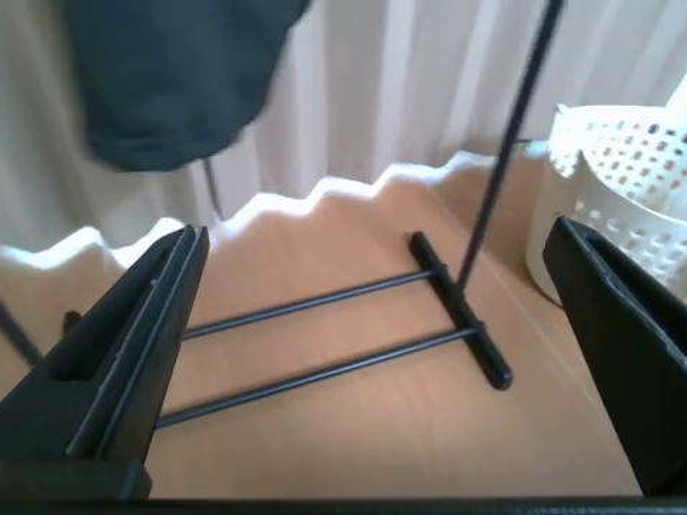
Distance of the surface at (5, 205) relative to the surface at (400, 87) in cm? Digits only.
88

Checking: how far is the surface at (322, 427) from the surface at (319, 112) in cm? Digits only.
67

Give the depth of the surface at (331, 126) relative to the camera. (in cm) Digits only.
111

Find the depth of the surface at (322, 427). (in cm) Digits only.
81

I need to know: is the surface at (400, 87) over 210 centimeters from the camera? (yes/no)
no

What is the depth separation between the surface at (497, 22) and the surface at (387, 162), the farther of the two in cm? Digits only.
16

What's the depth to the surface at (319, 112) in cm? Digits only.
106

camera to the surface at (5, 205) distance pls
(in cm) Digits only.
92

